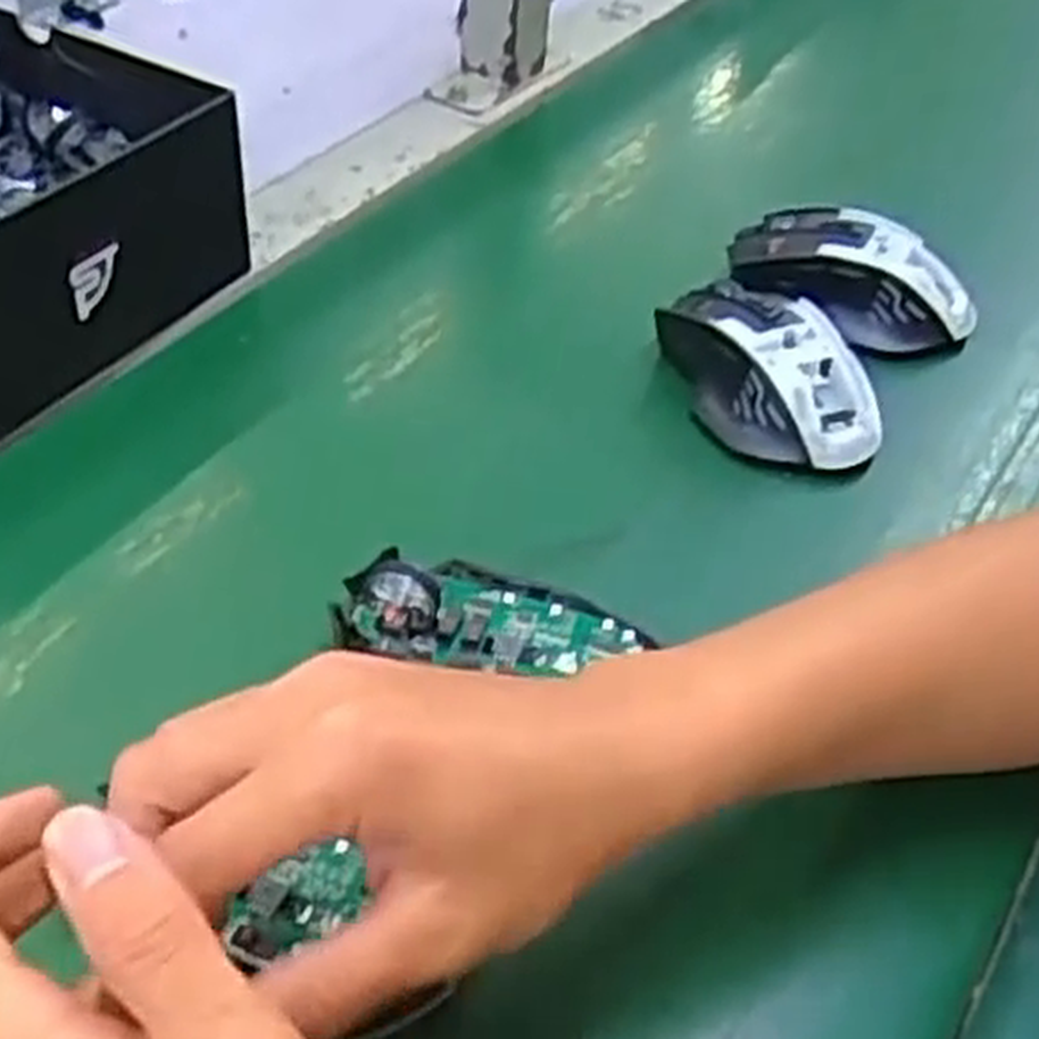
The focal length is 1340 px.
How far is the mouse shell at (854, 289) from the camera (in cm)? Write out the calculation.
Endpoints: (762, 216), (972, 334)
Actual span ≈ 11.2 cm
Apparent span = √((972 − 762)² + (334 − 216)²) = 241 px
Distance from the camera = focal length × actual span ÷ apparent span = 1340 × 11.2 ÷ 241 = 62.3 cm
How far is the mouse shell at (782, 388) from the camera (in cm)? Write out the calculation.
Endpoints: (663, 358), (859, 359)
Actual span ≈ 8.4 cm
Apparent span = √((859 − 663)² + (359 − 358)²) = 196 px
Distance from the camera = focal length × actual span ÷ apparent span = 1340 × 8.4 ÷ 196 = 57.4 cm
